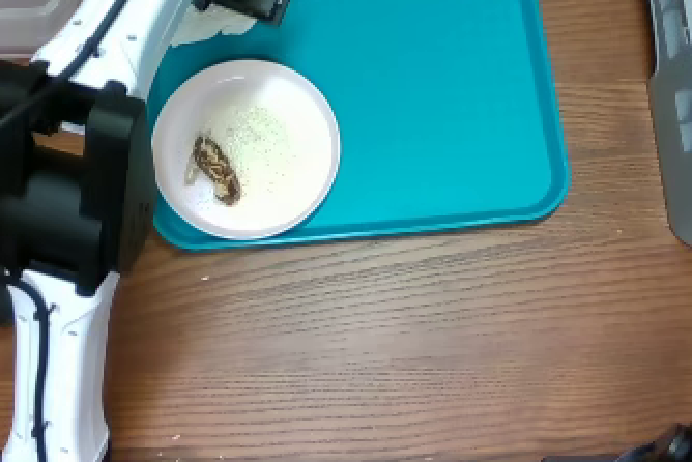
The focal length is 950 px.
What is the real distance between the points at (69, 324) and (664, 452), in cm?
45.3
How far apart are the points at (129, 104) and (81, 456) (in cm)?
29.2
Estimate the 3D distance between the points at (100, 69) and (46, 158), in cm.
7.4
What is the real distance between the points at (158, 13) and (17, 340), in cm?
23.2
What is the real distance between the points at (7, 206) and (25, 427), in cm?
18.3
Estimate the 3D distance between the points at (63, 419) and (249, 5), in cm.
36.4
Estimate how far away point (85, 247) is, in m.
0.549
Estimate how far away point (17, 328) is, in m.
0.602
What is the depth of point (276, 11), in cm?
83.0
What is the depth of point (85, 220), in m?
0.546
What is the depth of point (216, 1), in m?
0.826
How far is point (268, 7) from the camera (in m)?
0.810
